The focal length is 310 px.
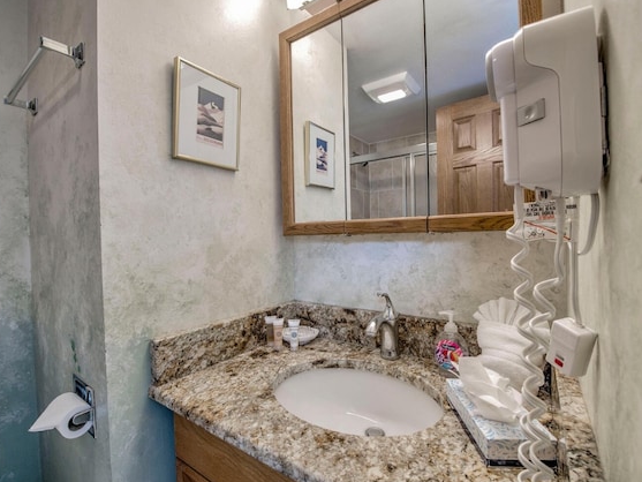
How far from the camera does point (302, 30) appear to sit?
3.68ft

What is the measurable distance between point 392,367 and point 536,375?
0.48 metres

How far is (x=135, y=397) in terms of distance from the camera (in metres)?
0.79

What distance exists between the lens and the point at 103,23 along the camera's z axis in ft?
2.42

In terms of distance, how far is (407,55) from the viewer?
0.97 metres

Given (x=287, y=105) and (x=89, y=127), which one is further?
(x=287, y=105)

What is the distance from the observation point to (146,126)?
32.0 inches

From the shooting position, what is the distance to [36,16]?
1076mm

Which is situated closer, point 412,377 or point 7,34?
point 412,377

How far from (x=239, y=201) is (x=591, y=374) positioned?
3.12 ft

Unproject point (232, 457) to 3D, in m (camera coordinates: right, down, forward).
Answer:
(-0.19, 0.46, 0.66)

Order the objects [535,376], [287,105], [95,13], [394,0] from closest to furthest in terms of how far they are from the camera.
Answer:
[535,376] → [95,13] → [394,0] → [287,105]

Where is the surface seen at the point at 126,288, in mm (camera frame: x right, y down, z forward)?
(-490, 120, 772)

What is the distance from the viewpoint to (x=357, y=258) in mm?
1083

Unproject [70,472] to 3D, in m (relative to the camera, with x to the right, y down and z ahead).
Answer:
(-0.79, 0.73, 0.96)

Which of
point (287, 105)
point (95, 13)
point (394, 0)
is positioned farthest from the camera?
point (287, 105)

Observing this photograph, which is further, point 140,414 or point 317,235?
point 317,235

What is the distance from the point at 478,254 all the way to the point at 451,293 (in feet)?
0.45

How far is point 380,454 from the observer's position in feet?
1.75

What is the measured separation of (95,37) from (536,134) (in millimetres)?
944

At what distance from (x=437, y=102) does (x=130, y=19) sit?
2.77ft

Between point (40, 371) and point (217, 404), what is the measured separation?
930 mm

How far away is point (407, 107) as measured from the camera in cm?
96
